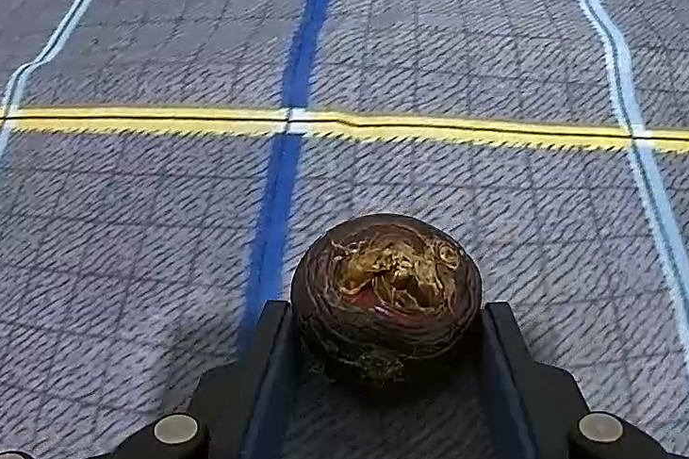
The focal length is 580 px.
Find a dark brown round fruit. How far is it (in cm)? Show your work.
Position in the image: (387, 300)
Edges: (309, 348), (461, 247)
Size in the image = √((461 − 309)² + (348 − 247)²) = 182 px
Physical size ≈ 3.6 cm
Depth = focal length × physical size ÷ size in the image = 580 × 3.6 ÷ 182 = 11.5 cm
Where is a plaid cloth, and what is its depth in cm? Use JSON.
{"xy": [107, 59], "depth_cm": 18.9}
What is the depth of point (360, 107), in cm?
17.1
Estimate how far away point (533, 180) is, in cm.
15.4
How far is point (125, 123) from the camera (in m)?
0.17
